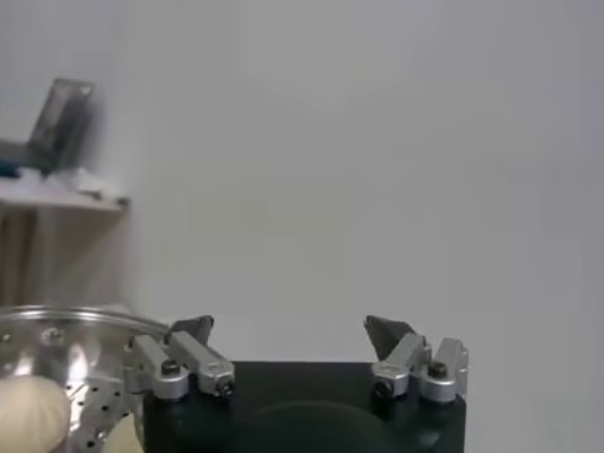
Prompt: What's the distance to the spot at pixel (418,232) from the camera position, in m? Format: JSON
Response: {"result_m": 0.475}

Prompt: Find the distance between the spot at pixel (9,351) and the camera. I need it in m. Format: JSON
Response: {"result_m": 0.362}

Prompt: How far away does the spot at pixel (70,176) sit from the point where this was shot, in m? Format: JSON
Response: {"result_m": 0.996}

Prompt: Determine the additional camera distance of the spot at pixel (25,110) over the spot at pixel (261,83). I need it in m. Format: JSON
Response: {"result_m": 0.686}

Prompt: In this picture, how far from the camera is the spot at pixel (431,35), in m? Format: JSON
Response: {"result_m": 0.489}

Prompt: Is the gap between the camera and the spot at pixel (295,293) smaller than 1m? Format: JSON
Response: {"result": true}

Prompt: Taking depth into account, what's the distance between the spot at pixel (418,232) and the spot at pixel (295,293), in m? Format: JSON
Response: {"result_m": 0.203}

